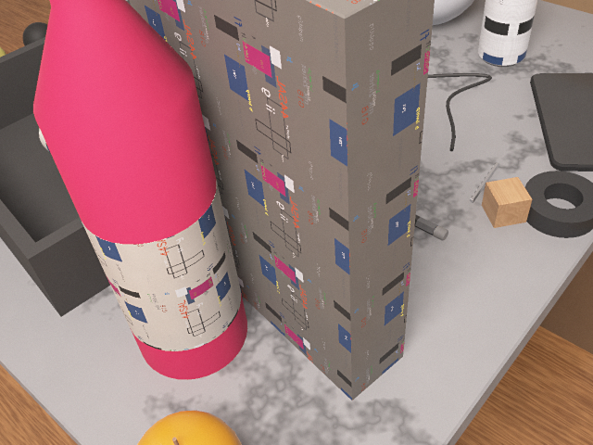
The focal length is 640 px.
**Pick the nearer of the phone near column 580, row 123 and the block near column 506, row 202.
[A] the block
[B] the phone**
[A]

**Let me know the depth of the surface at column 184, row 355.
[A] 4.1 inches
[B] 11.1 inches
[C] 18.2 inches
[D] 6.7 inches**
[C]

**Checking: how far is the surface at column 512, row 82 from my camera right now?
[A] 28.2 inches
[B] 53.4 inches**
[A]

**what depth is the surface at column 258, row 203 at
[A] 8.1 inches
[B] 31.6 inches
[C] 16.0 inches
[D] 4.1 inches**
[C]

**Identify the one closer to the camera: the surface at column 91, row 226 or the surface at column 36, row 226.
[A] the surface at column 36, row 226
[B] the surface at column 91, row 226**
[B]

